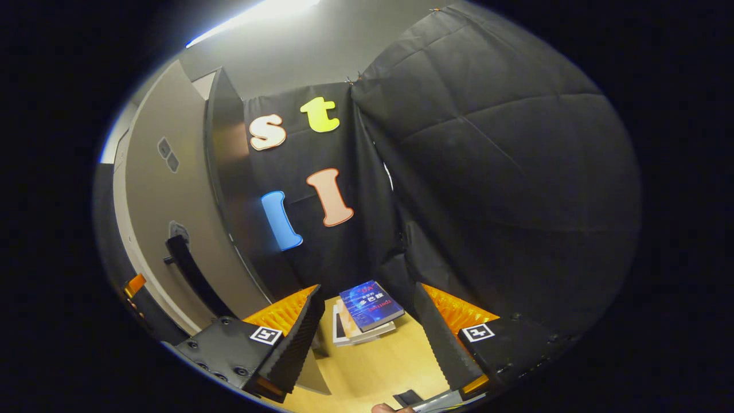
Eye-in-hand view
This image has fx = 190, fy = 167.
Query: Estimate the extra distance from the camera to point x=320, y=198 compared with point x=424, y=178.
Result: About 16.0cm.
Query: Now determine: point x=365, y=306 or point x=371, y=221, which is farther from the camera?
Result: Point x=371, y=221.
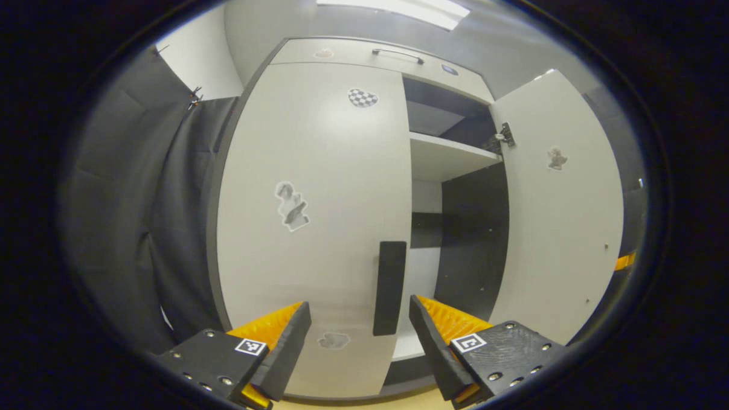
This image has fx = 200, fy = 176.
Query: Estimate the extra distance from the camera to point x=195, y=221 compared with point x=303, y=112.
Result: About 34.2cm.
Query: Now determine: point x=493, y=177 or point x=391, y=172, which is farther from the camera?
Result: Point x=493, y=177.
